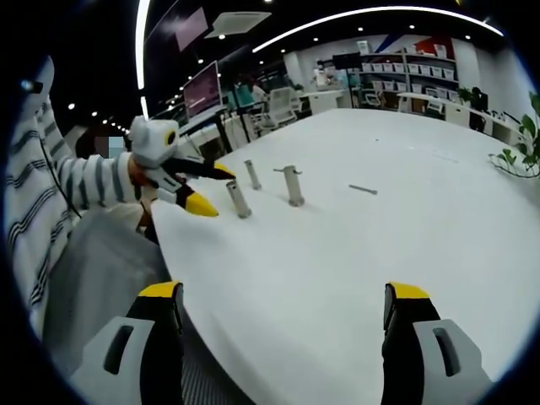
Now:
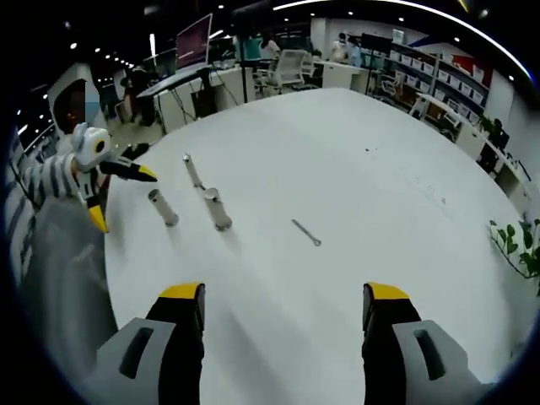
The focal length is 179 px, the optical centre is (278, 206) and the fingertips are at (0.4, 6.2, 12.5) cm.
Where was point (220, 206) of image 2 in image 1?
[296, 179]
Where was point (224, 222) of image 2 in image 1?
[299, 197]
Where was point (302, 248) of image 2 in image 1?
[365, 198]
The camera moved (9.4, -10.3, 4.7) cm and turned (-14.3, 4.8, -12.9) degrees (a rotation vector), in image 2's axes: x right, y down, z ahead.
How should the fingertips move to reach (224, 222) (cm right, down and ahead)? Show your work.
Same point in image 1: (299, 197)
Lens distortion: small
Without the rotation = (299, 197) rotated by (14.3, -4.8, 12.9) degrees = (291, 155)
Parallax in x = 291 - 224 = 67 px
Pixels from centre = 291 - 278 = 13 px
Depth = (focal length * move right - pixels from centre * move ahead) / parallax = (179 * 9.4 - 13 * 4.7) / 67 = (1682.6 - 61.1) / 67 = 1621.5 / 67 = 24.2 cm
Right of the camera ~ -7.5 cm
Down from the camera ~ 2.2 cm
From the fingertips = (right, down, depth) - fingertips = (-7.5, 2.2, 24.2) - (0.4, 6.2, 12.5) = (-7.9, -4.0, 11.7) cm
Between the fingers? no
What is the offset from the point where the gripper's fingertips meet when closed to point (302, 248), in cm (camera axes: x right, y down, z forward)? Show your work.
Same point in image 1: (365, 198)
Lens distortion: small
Without the rotation = (365, 198) rotated by (14.3, -4.8, 12.9) degrees = (354, 172)
Parallax in y = 172 - 248 = -76 px
Pixels from centre = 172 - 206 = -34 px
Depth = (focal length * move down - pixels from centre * move ahead) / parallax = (179 * (-10.3) - (-34) * 4.7) / (-76) = (-1843.7 - (-159.8)) / (-76) = -1683.9 / (-76) = 22.2 cm
Right of the camera = (x - centre x) * depth / focal length = (302 - 278) * 22.2 / 179 = 3.0 cm
Down from the camera = (y - centre y) * depth / focal length = (248 - 206) * 22.2 / 179 = 5.2 cm
From the fingertips = (right, down, depth) - fingertips = (3.0, 5.2, 22.2) - (0.4, 6.2, 12.5) = (2.6, -1.0, 9.7) cm
Between the fingers? no
